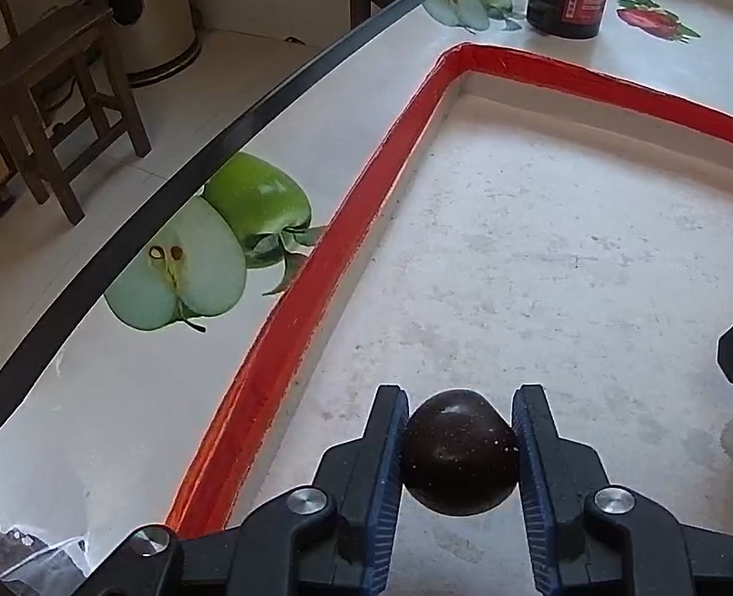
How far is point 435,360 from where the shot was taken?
0.572 ft

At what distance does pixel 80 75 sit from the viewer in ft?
4.39

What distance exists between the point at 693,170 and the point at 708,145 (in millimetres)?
20

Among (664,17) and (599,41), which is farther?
(664,17)

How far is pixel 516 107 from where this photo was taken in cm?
26.2

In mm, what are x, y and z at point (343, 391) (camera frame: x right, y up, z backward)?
(-8, -30, -168)

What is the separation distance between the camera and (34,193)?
4.420 feet

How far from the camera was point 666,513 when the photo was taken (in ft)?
0.23

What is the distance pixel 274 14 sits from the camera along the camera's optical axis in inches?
68.89

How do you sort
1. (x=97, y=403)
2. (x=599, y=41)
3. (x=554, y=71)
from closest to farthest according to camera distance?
(x=97, y=403) → (x=554, y=71) → (x=599, y=41)

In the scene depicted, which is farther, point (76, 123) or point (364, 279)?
point (76, 123)

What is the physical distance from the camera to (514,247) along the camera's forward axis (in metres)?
0.20

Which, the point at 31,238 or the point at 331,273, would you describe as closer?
the point at 331,273

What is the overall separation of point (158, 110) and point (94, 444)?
172.3 centimetres

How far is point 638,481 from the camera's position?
144mm

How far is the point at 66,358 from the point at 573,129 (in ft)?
0.85

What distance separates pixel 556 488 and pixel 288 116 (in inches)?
7.93

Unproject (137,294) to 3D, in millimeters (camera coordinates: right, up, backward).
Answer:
(-86, 0, -184)

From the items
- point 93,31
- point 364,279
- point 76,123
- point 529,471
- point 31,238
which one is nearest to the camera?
point 529,471

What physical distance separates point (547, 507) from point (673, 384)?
0.377 ft

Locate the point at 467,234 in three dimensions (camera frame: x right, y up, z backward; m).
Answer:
(0.040, 0.025, -0.208)

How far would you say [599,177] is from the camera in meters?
0.23

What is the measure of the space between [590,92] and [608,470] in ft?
0.64
